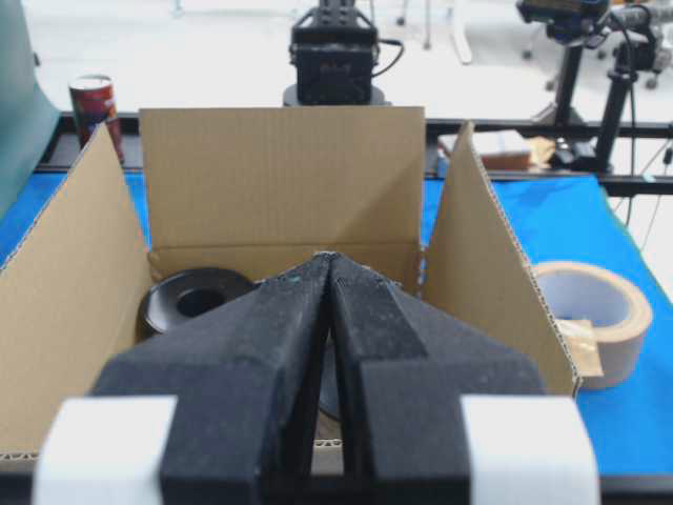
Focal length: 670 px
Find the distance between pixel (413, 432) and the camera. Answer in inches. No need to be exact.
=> From the viewpoint of this photo, pixel (413, 432) is 3 in away.
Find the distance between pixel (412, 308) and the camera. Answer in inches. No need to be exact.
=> From the viewpoint of this photo, pixel (412, 308) is 4 in away.
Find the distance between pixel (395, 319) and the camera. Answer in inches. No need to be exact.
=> From the viewpoint of this photo, pixel (395, 319) is 4 in away.
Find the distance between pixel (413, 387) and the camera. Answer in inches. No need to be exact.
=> From the viewpoint of this photo, pixel (413, 387) is 3 in away.
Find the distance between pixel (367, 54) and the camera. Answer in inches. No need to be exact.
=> From the viewpoint of this photo, pixel (367, 54) is 23 in away.
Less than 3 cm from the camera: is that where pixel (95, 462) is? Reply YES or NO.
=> NO.
